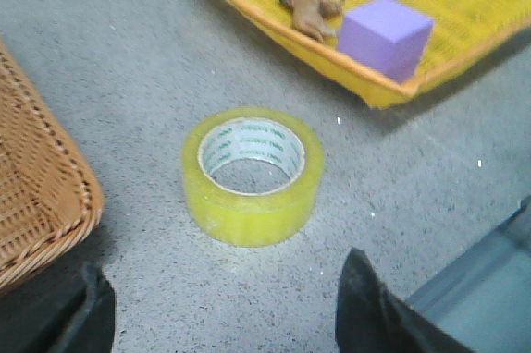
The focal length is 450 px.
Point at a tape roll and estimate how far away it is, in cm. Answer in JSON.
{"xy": [241, 219], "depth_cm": 32.3}
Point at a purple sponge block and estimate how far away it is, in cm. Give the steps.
Location: (384, 34)
Edges: (344, 19), (422, 52)
Size in the image = sqrt((422 - 344)^2 + (52 - 19)^2) = 85 px
Actual size ≈ 8.0 cm
Distance = focal length * actual size / size in the image = 450 * 8.0 / 85 = 42.4 cm
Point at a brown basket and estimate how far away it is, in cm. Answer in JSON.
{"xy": [22, 198], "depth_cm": 36.0}
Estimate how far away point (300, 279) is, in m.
0.335
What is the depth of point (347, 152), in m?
0.411
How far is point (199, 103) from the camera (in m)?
0.450
